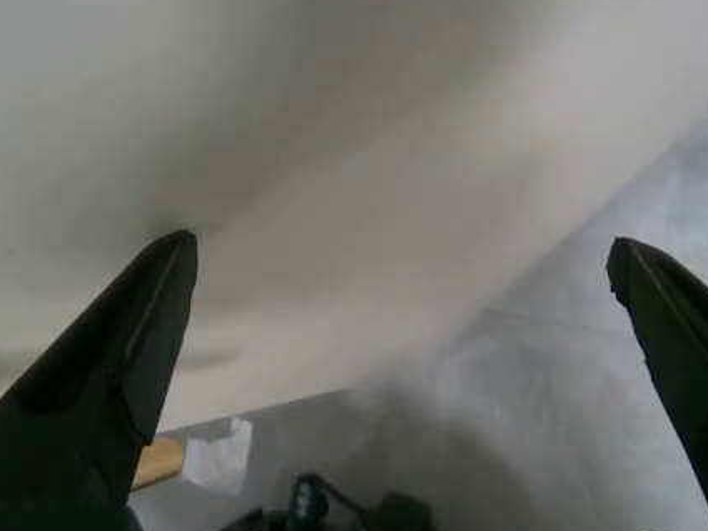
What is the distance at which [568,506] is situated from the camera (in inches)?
22.63

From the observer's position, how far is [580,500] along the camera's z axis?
57.4 cm

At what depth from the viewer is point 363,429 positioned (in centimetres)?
68.3

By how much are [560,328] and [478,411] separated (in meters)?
0.134

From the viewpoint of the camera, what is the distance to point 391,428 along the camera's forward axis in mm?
670

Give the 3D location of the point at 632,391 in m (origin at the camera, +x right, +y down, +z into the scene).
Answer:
(0.295, 0.134, 0.570)

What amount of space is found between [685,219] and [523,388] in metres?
0.253

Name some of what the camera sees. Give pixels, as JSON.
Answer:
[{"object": "door panel", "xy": [252, 99]}]

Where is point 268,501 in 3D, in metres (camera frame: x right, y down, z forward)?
(-0.109, 0.303, 0.704)

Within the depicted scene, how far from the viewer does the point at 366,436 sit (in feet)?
2.234

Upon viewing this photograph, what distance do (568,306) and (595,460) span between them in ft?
0.543

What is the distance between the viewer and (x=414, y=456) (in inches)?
25.35

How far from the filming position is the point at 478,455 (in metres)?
0.620

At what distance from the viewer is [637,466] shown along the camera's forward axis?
556 millimetres

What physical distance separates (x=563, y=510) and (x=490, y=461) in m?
0.088
